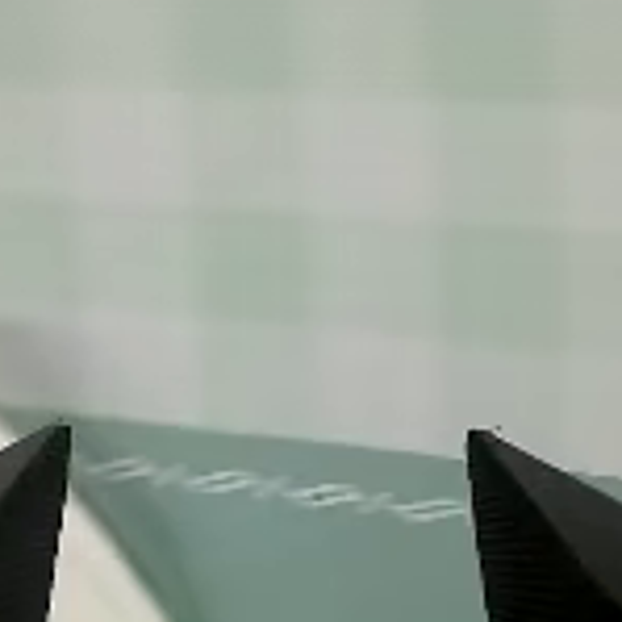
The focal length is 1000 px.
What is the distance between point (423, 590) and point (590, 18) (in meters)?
0.189

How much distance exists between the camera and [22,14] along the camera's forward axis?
1.067ft

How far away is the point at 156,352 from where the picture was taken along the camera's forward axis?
13.25 inches

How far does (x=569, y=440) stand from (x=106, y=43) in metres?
0.196

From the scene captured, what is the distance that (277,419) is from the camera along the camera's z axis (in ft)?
1.089

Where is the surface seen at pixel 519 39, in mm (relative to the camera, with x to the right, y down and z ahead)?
(64, -83, 309)

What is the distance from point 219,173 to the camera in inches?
12.81

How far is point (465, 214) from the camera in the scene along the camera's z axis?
318mm

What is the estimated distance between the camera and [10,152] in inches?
13.11

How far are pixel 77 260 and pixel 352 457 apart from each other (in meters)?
0.113

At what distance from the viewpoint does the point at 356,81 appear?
1.037ft

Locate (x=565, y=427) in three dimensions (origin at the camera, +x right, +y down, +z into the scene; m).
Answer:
(0.081, 0.037, 0.322)

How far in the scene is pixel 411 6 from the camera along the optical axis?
1.019 feet

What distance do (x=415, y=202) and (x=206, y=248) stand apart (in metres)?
0.070

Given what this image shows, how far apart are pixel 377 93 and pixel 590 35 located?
0.217ft

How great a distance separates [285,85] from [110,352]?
0.107m

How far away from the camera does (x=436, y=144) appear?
12.44 inches

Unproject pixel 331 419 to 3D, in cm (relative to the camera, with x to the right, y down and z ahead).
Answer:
(0.7, 3.6, 33.0)
